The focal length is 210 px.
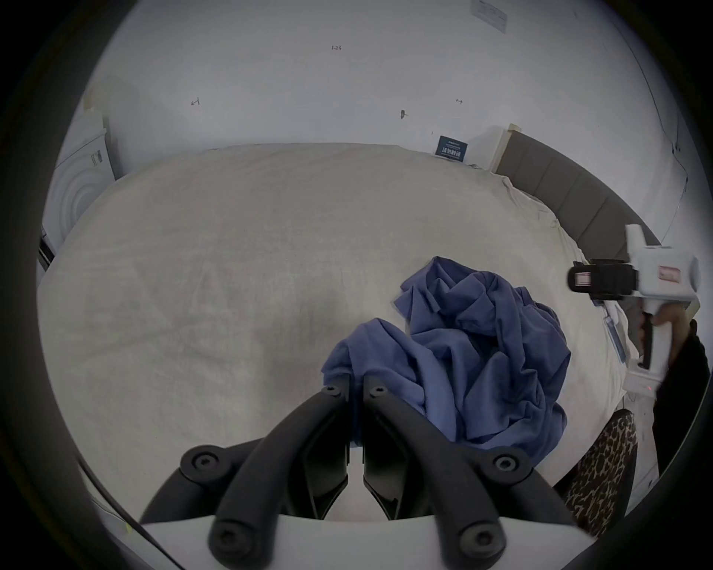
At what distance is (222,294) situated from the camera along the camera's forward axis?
227 millimetres

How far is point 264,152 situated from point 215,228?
0.481 meters

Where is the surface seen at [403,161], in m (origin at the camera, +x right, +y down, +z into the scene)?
(0.167, -0.447, 0.663)

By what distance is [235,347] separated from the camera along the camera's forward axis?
19.1 centimetres

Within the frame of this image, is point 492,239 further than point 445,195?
No

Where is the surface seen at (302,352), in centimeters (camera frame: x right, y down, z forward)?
(-5.5, 6.8, 20.2)

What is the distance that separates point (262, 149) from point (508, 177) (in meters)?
1.127

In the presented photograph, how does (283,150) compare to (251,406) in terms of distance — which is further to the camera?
(283,150)

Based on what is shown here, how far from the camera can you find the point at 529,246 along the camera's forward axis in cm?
41.6

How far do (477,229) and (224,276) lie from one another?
491 millimetres

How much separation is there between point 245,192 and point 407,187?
389mm

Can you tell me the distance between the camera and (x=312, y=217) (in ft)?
1.128

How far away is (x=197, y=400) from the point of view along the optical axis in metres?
0.147

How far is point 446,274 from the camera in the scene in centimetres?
28.1

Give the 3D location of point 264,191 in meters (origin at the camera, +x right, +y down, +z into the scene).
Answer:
(-0.197, -0.199, 0.390)

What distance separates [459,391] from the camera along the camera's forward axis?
16.2 cm

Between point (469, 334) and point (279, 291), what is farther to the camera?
point (279, 291)

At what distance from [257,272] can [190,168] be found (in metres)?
0.624

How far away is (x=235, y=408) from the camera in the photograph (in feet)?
0.504

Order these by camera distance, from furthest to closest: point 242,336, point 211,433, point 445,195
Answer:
point 445,195, point 242,336, point 211,433

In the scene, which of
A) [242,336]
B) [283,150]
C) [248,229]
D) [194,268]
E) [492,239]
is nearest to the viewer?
[242,336]

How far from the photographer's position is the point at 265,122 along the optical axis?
697 millimetres
